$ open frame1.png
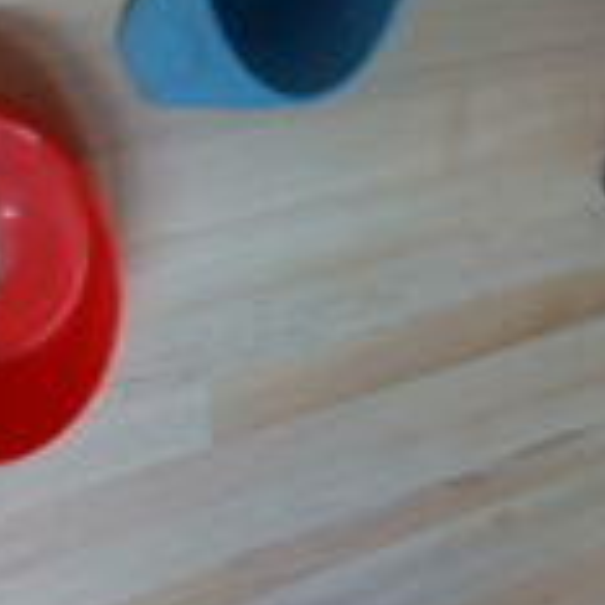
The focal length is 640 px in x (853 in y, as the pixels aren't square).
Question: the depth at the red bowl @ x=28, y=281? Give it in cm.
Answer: 31.5 centimeters.

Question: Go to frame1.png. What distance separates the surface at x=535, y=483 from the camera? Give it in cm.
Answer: 50.6 centimeters.

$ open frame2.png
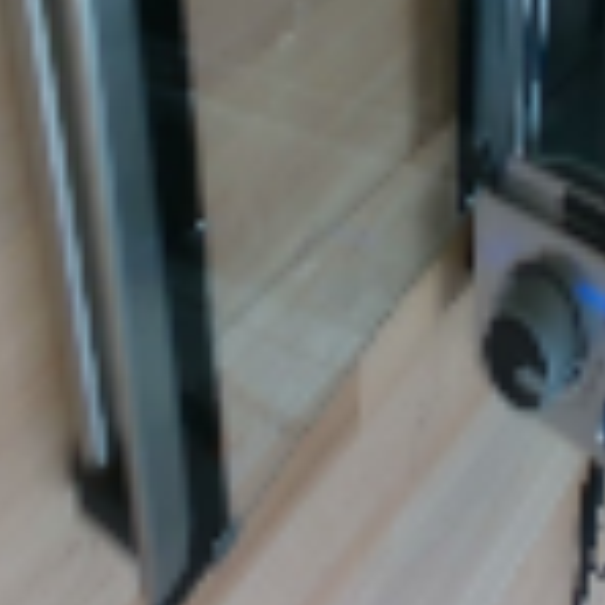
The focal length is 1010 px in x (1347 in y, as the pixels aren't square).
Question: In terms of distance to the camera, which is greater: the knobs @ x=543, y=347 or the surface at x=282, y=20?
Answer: The knobs @ x=543, y=347.

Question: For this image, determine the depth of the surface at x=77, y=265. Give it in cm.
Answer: 25.1 centimeters.

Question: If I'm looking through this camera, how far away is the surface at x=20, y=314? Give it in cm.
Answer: 26.5 centimeters.

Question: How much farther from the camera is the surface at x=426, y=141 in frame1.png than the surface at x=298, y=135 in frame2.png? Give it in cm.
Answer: 5.3 centimeters.

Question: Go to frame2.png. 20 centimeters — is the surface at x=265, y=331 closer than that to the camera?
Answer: No.

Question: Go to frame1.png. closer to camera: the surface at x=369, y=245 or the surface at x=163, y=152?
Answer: The surface at x=163, y=152.

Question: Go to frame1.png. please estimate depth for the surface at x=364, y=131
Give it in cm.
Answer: 35.5 centimeters.

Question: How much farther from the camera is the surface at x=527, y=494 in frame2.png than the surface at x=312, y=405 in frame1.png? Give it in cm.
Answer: 13.6 centimeters.

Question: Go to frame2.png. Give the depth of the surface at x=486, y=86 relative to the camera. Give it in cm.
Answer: 36.4 centimeters.

